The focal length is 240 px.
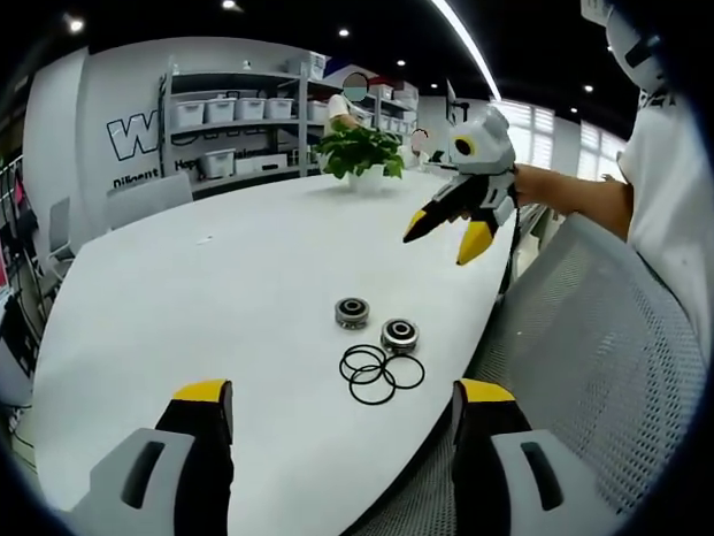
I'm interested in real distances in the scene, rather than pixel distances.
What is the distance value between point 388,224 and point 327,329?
0.408m

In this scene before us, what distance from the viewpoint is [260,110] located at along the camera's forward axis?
1.878 metres

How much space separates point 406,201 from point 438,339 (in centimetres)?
69.4

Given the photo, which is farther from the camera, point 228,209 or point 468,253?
point 228,209

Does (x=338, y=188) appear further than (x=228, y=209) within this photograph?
Yes

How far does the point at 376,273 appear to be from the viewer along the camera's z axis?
1.315 feet

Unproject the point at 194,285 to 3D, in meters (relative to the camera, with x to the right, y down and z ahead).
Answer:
(-0.270, 0.029, 0.340)

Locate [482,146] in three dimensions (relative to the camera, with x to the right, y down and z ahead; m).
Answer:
(0.143, -0.139, 0.225)

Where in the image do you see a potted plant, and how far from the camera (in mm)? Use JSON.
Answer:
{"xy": [358, 151], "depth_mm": 848}

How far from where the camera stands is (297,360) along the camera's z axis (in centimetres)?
23.5

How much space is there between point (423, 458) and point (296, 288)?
0.282 metres

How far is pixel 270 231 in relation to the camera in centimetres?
55.5

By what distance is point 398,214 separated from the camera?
0.719 meters

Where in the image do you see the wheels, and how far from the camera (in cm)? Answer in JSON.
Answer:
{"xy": [352, 313], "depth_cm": 27.9}

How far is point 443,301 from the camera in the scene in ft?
1.105

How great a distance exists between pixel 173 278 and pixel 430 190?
1.164 m

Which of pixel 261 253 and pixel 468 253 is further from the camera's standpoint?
pixel 261 253

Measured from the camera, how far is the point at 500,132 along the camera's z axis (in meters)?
0.212

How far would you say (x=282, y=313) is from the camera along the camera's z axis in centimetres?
30.1
